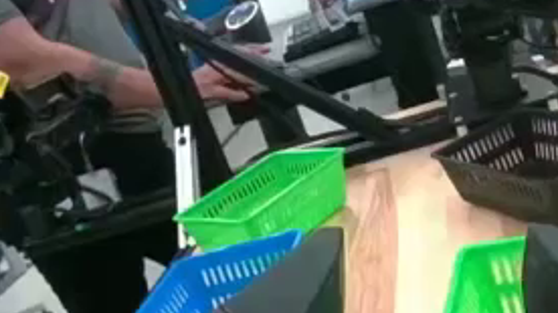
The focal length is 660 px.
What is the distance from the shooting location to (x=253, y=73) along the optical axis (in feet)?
2.67

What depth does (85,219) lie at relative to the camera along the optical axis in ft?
2.77

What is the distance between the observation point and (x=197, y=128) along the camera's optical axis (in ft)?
2.62

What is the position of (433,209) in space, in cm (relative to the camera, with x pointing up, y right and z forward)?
(-4.7, 13.9, 57.6)

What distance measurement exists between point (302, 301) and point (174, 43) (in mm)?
732

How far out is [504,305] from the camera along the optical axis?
388 mm

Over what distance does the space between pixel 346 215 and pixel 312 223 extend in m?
0.04

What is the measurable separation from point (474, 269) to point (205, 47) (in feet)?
1.65

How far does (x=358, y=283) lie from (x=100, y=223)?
0.43m

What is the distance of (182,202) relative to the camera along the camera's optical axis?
74.7 cm

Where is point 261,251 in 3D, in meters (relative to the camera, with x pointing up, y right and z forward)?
(-0.077, -0.012, 0.538)

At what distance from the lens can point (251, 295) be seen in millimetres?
79

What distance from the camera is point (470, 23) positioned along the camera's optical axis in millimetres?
661

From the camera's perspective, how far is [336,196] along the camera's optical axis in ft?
2.19

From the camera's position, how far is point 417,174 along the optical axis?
66.9cm

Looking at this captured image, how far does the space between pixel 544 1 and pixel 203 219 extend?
0.37m

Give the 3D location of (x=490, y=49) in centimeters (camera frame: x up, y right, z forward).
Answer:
(11.5, 22.7, 67.7)
